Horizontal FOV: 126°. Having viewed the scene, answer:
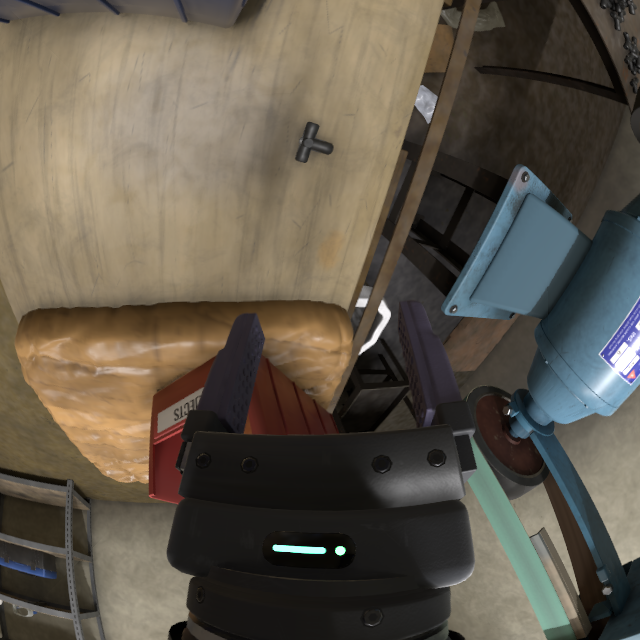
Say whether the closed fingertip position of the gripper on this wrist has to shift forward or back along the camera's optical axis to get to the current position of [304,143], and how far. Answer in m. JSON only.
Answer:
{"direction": "forward", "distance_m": 0.083}

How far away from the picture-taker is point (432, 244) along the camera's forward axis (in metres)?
0.70

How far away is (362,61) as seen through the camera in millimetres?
181

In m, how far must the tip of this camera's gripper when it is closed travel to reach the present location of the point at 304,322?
0.19

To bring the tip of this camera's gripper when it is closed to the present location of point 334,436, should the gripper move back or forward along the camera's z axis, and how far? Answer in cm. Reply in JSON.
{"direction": "back", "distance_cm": 6.3}

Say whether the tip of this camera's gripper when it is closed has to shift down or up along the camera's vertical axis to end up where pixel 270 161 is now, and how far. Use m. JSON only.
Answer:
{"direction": "up", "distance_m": 0.139}

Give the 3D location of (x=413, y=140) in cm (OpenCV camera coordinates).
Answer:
(24.1, -46.2, 62.2)

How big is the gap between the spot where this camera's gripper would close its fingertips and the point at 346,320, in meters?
0.22

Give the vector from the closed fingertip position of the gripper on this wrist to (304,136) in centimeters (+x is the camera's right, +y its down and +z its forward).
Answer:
(-1.7, -15.6, 8.2)

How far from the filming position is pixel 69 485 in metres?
1.15

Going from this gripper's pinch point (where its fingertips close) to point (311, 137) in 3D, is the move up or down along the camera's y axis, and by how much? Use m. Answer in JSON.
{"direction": "up", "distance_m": 0.154}

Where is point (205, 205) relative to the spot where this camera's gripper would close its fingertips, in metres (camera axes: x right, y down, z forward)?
(-0.106, -0.103, 0.103)

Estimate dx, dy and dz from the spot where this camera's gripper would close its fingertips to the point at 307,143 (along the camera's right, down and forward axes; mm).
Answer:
(-14, -149, 84)

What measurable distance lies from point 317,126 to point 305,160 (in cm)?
3.2

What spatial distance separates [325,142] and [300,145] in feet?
0.07

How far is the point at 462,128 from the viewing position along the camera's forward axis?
0.62m

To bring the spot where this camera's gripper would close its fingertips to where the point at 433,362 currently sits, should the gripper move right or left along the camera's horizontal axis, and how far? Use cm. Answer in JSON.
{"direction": "right", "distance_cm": 3.4}

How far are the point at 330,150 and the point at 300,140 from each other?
28 millimetres

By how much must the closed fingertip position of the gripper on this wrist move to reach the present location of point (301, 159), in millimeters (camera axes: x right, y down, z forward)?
(-20, -138, 92)

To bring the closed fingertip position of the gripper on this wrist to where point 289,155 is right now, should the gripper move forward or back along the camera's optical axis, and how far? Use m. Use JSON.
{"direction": "forward", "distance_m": 0.097}
